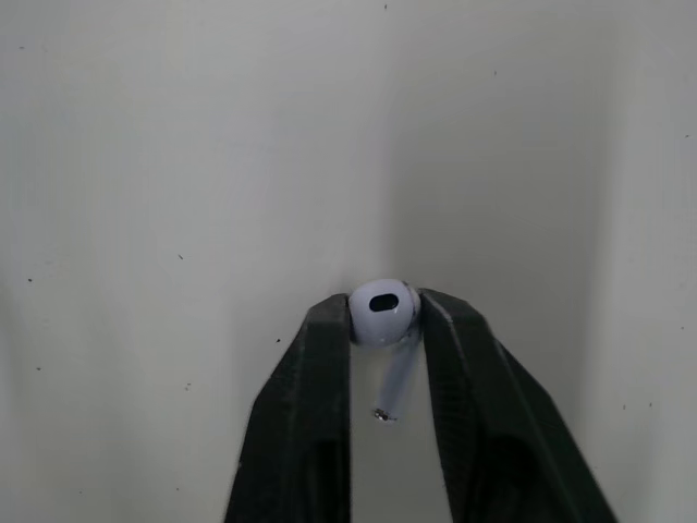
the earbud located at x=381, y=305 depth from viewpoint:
9.1 cm
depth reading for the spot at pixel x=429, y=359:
8.7 cm
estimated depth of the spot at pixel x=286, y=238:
9.9 cm
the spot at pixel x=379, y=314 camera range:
9.0 cm
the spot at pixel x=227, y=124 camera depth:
9.2 cm
